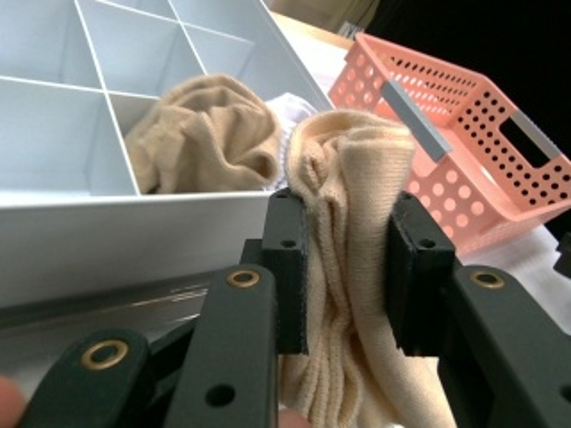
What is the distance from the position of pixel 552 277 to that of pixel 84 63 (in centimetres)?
50.0

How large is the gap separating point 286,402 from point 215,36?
24.6 cm

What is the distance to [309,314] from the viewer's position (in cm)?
9.6

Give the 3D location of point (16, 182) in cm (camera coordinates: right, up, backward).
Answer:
(-12.9, 1.5, -18.9)

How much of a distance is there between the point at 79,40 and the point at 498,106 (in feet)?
1.654

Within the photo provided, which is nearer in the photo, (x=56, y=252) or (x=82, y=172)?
(x=56, y=252)

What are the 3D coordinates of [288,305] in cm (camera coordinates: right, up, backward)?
(0.1, -1.9, -7.9)

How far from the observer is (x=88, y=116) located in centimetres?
18.4

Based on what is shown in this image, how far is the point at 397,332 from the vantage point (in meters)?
0.084

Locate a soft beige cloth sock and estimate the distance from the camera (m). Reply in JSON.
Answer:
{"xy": [350, 205], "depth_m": 0.091}

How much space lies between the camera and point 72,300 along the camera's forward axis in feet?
0.539

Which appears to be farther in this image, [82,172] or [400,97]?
[400,97]

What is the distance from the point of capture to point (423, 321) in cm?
8.0

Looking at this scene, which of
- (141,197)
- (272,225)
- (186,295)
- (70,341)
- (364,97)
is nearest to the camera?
(272,225)

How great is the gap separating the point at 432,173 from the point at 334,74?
24.2cm

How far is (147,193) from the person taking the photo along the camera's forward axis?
6.95 inches

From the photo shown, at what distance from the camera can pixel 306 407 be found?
0.097 m

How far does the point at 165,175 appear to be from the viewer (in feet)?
0.555
